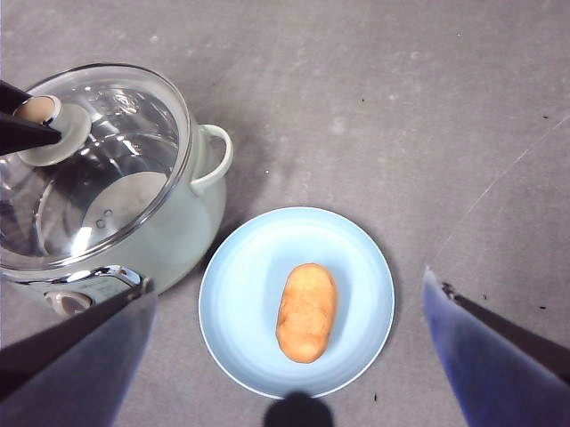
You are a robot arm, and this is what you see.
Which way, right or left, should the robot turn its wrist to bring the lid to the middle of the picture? left
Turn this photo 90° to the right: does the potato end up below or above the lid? below
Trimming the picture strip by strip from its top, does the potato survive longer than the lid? yes
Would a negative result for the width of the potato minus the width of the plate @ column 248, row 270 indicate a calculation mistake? no
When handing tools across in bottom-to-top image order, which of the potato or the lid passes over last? the lid
